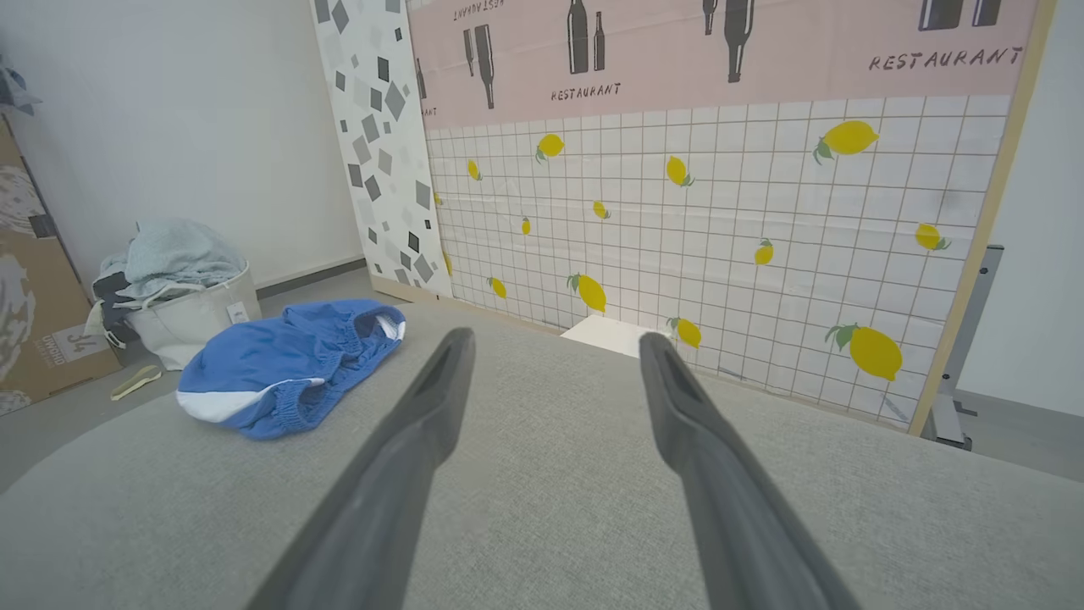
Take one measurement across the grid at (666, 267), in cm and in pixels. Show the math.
True size ≈ 122.2 cm
Opposite edges: (453, 273), (963, 261)
Apparent size = √((963 - 453)² + (273 - 261)²) = 510 px
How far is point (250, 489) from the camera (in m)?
0.318
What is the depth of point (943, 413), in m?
0.727
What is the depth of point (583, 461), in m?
0.310
